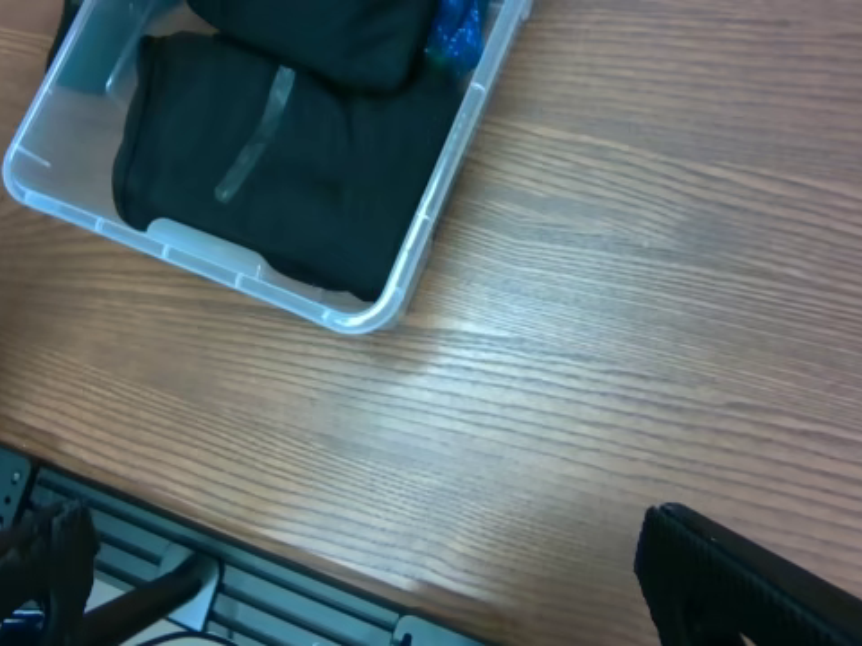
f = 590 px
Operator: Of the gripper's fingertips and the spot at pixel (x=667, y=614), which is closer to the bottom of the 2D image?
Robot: the spot at pixel (x=667, y=614)
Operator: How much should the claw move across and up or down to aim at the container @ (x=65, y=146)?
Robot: 8.2 inches left, then 0.6 inches up
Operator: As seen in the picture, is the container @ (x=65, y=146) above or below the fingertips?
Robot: above
